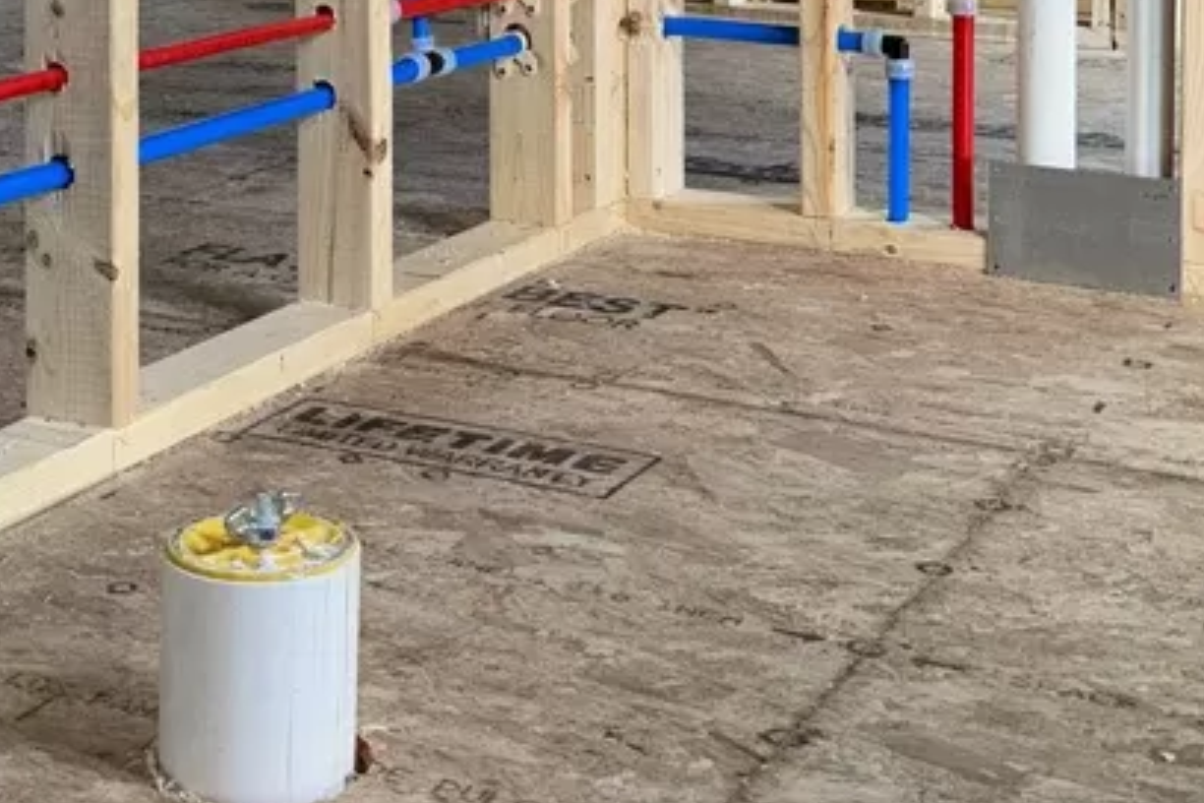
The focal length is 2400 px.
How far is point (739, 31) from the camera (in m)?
4.316
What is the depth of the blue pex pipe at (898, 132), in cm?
414.1
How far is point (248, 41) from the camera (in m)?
3.264
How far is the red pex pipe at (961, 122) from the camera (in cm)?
416.0
